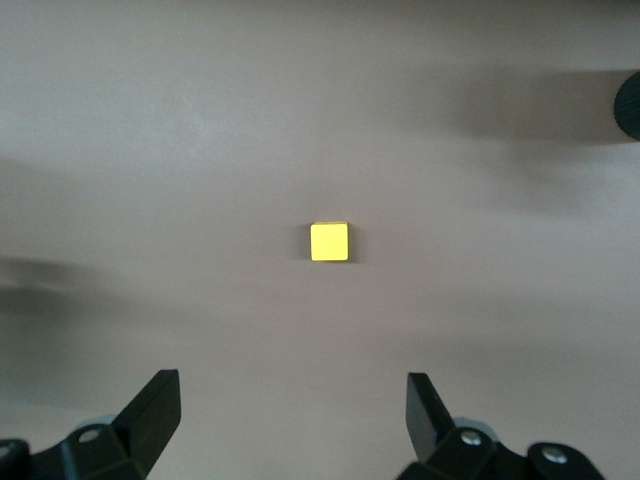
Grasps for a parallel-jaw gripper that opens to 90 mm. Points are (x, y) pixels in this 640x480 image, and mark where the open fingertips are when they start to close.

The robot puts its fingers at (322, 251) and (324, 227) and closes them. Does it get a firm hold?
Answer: No

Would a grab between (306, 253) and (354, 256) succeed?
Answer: Yes

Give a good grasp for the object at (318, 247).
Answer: [[306, 239], [355, 238]]

